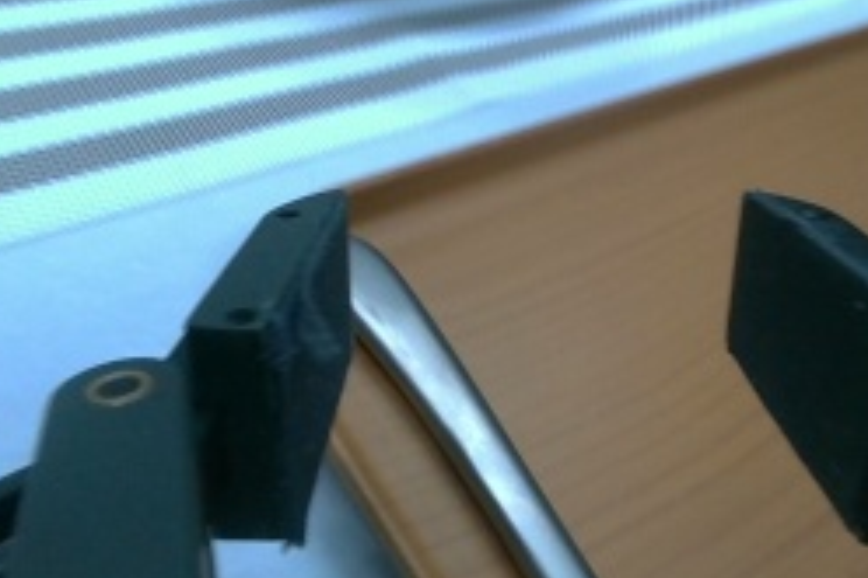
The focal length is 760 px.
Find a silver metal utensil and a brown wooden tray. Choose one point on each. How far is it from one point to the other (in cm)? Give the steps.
Silver metal utensil: at (400, 334), depth: about 15.9 cm
Brown wooden tray: at (554, 236), depth: about 20.1 cm
Gap in the image plane: about 4.3 cm
Depth gap = 20.1 - 15.9 = 4.2 cm
Total distance = sqrt(gap in the image plane^2 + depth gap^2) = sqrt(4.3^2 + 4.2^2) = 6.0 cm
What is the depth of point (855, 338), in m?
0.078
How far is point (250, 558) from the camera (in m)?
0.132
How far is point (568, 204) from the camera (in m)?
0.211
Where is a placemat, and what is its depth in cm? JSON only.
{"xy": [54, 33], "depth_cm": 20.4}
